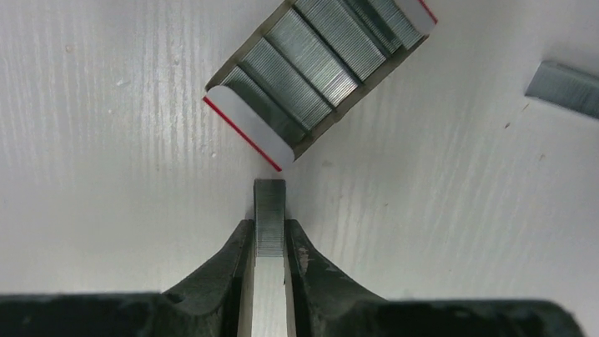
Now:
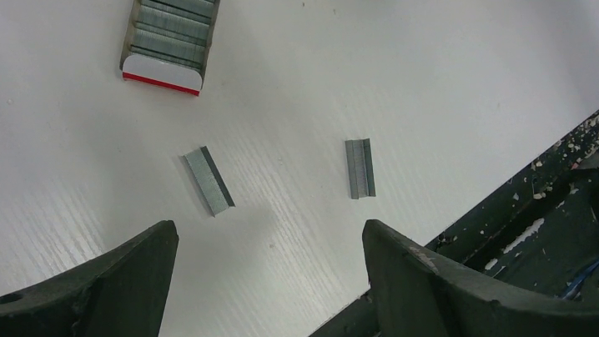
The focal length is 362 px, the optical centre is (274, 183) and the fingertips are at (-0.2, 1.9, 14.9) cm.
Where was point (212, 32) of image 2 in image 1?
[357, 99]
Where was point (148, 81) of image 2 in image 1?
[228, 122]
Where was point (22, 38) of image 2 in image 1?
out of view
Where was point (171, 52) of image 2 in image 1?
[283, 96]
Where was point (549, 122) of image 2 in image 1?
out of view
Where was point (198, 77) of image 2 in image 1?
[290, 153]
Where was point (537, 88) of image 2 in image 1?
out of view
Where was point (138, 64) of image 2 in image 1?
[224, 100]
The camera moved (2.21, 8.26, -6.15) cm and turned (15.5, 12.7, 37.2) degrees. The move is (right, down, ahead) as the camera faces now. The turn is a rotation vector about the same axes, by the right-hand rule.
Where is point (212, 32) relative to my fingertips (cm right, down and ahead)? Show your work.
Same point in image 1: (357, 99)
Lens distortion: small
Corrected for the turn = (357, 99) rotated by (-15.5, -12.7, -37.2) degrees = (245, 186)
Disparity in y = 186 − 32 = 154 px
Pixels from centre = 186 − 183 = 3 px
Depth = (focal length × move down − pixels from centre × move ahead) / disparity = (362 × 8.26 − 3 × (-6.15)) / 154 = (2990.12 − (-18.45)) / 154 = 3008.57 / 154 = 19.5 cm
Right of the camera = (x − centre x) × depth / focal length = (212 − 274) × 19.5 / 362 = -3.3 cm
Down from the camera = (y − centre y) × depth / focal length = (32 − 183) × 19.5 / 362 = -8.1 cm
From the fingertips = (right, down, depth) − fingertips = (-3.3, -8.1, 19.5) − (-0.2, 1.9, 14.9) = (-3.1, -10.0, 4.6) cm
Between the fingers? no
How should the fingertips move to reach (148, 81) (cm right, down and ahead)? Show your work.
Same point in image 1: (228, 122)
Lens distortion: small
Corrected for the turn = (228, 122) rotated by (-15.5, -12.7, -37.2) degrees = (150, 283)
Disparity in y = 283 − 81 = 202 px
Pixels from centre = 283 − 183 = 100 px
Depth = (focal length × move down − pixels from centre × move ahead) / disparity = (362 × 8.26 − 100 × (-6.15)) / 202 = (2990.12 − (-615)) / 202 = 3605.12 / 202 = 17.8 cm
Right of the camera = (x − centre x) × depth / focal length = (148 − 274) × 17.8 / 362 = -6.2 cm
Down from the camera = (y − centre y) × depth / focal length = (81 − 183) × 17.8 / 362 = -5.0 cm
From the fingertips = (right, down, depth) − fingertips = (-6.2, -5.0, 17.8) − (-0.2, 1.9, 14.9) = (-6.0, -6.9, 2.9) cm
Between the fingers? no
